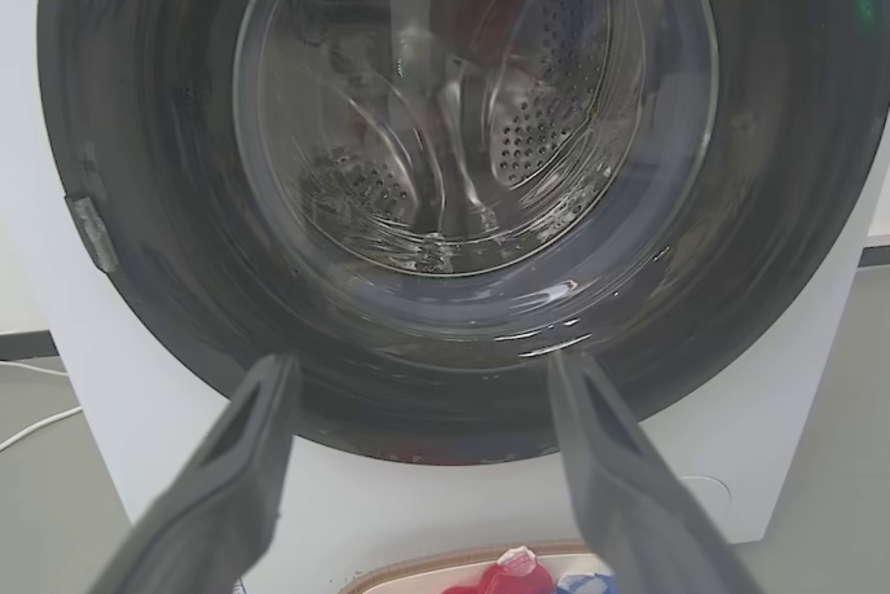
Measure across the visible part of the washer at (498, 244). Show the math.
Physical size ≈ 60.2 cm
Edge pixels: (18, 244), (860, 244)
Size in the image = 860 − 18 = 842 px
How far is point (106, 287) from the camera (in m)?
0.424
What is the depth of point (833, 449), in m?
0.814
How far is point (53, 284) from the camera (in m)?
0.421
